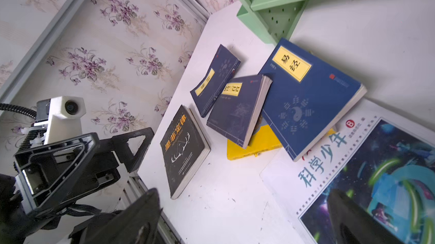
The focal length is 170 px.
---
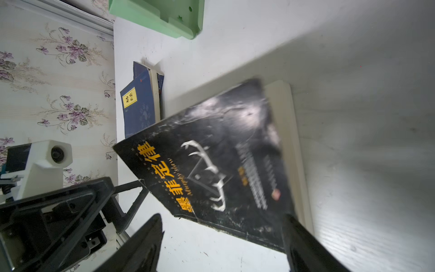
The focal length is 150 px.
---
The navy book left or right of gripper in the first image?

right

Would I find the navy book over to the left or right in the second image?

left

